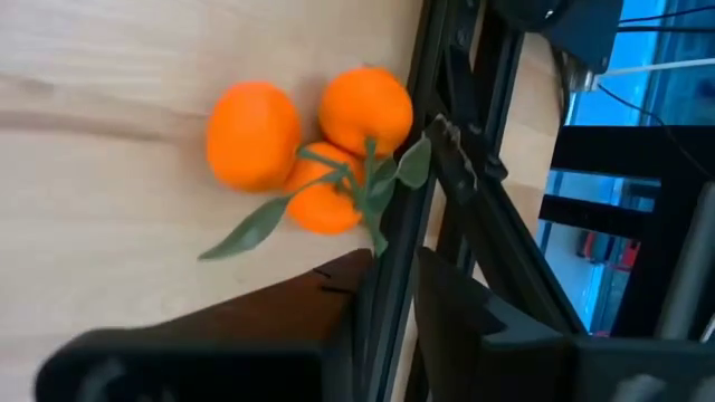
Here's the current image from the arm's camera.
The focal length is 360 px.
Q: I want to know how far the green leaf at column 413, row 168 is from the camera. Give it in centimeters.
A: It's 19 cm away.
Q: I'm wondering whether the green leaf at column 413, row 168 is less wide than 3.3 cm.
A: Yep
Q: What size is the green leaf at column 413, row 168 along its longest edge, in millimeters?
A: 25 mm, roughly.
